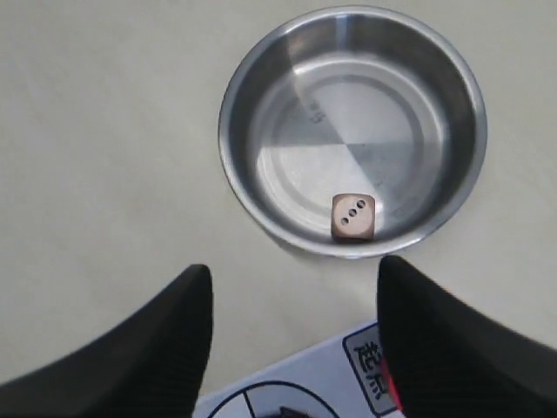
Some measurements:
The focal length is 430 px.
Less than 100 mm from the camera: is that where the surface at (553,205) is? Reply YES or NO. -> NO
the depth at the surface at (177,361) in millimetres? -> The camera is 89 mm from the surface at (177,361).
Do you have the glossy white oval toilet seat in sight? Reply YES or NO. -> NO
Where in the image do you see the die, and how far from the camera (in millimetres)? -> (353,216), 288 mm
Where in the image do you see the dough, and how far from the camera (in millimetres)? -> This photo doesn't show any dough.
